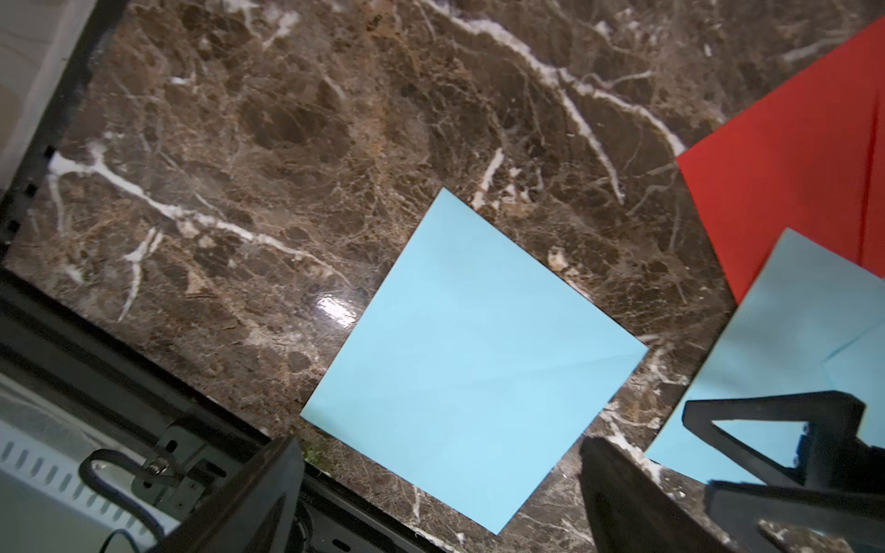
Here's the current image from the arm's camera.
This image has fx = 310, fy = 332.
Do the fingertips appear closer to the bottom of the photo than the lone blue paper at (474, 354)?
Yes.

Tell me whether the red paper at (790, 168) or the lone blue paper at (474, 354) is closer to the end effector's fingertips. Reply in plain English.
The lone blue paper — that one's closer.

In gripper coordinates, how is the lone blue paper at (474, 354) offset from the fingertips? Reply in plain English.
You'd move 2.6 cm right, 6.1 cm down and 11.5 cm forward.

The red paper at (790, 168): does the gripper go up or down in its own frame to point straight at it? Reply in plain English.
To aim directly at the red paper at (790, 168), the end effector must shift, in its own frame, up.

